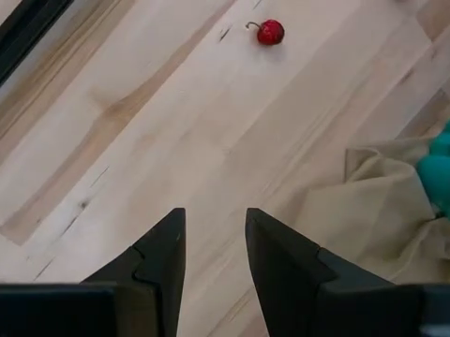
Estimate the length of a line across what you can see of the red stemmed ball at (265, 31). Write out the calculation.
Physical span ≈ 1.9 cm
Edges: (264, 21), (267, 44)
Span in pixels = √((267 - 264)² + (44 - 21)²) = 23 px
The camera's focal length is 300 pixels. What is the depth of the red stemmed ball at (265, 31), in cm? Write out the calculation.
Depth = focal length × physical span / span in pixels = 300 × 1.9 / 23 = 24.8 cm
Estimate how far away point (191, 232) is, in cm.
29.9
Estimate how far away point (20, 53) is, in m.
0.231
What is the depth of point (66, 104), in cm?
25.2
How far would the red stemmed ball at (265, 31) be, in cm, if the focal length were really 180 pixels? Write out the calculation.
Depth = focal length × physical span / span in pixels = 180 × 1.9 / 23 = 14.9 cm
